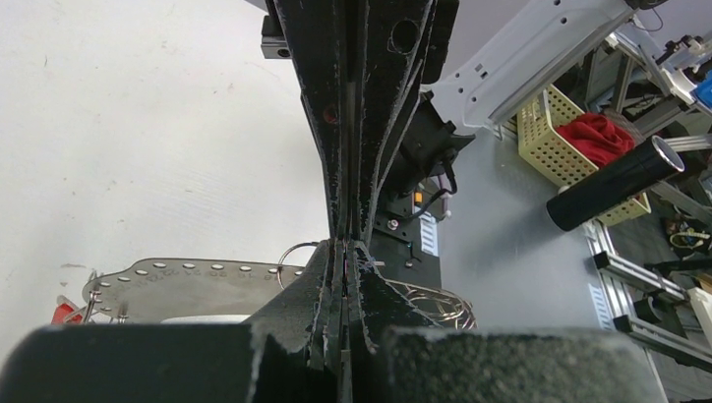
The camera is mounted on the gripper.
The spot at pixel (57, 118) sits 40 cm from the camera.
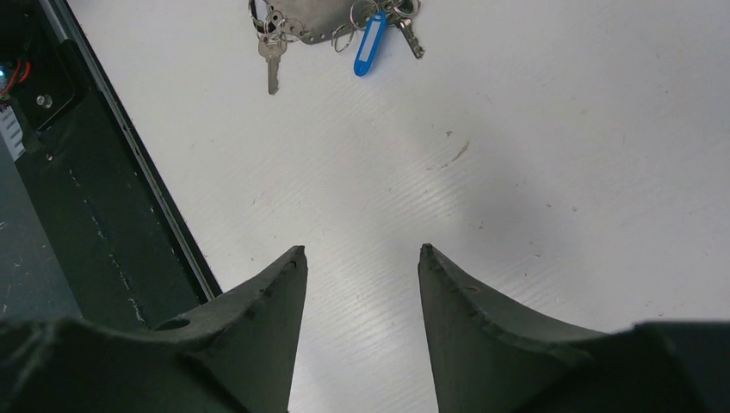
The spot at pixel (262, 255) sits 32 cm from the camera.
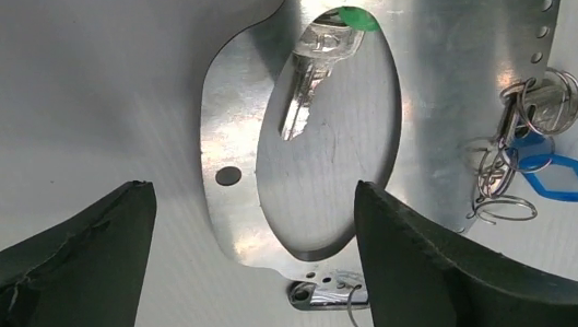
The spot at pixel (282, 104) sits 16 cm from the camera.
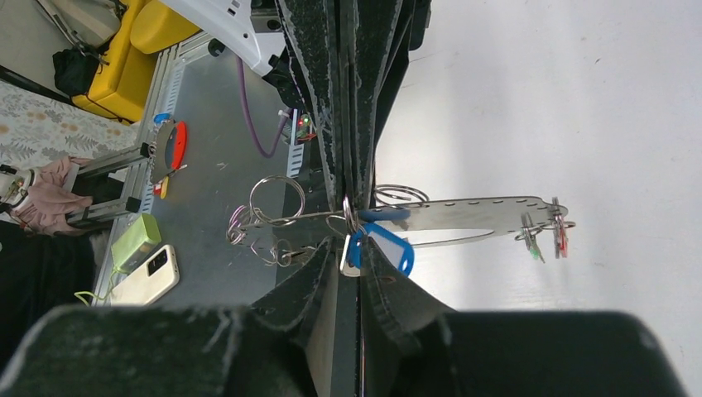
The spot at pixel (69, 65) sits 216 cm from the camera.
